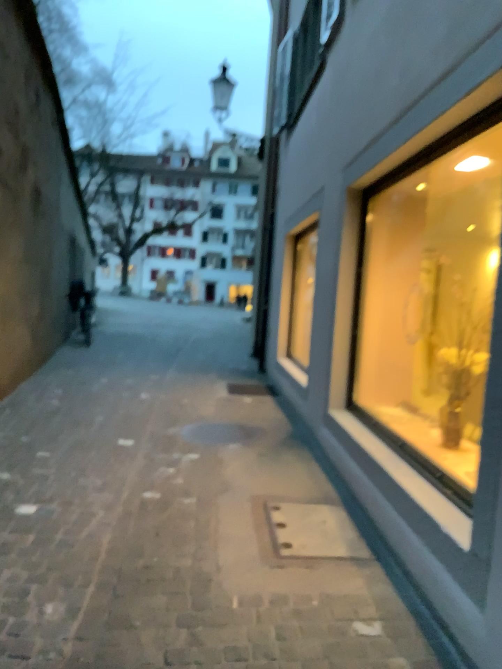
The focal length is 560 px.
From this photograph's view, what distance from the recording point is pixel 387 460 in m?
3.03

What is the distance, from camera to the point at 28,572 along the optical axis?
242cm

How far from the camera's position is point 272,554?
270 centimetres

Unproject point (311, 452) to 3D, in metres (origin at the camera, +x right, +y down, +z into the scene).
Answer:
(0.48, 0.98, 4.38)

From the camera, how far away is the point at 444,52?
2.37 meters

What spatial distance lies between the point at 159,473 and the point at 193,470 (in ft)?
0.79

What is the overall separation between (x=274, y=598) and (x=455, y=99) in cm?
216

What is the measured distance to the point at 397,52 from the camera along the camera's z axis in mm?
3029

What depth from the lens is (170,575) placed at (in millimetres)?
2477

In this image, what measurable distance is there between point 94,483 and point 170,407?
153 centimetres

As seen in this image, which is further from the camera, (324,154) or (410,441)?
(324,154)

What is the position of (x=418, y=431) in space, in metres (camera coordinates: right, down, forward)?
(0.95, 0.59, 3.18)

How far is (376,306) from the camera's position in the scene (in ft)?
14.1

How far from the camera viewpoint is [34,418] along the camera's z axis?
436 cm

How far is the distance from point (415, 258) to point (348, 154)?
92cm

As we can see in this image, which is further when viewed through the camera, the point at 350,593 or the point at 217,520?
the point at 217,520

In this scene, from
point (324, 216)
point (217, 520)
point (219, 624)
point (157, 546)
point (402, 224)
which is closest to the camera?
point (219, 624)

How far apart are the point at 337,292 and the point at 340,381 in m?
0.69

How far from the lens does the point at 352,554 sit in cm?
276

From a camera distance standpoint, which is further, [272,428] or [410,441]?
[272,428]

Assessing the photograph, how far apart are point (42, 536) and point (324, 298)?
2.71 metres

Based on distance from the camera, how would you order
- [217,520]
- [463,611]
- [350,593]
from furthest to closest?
[217,520] > [350,593] > [463,611]

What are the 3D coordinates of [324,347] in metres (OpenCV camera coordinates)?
(0.59, 0.16, 4.43)
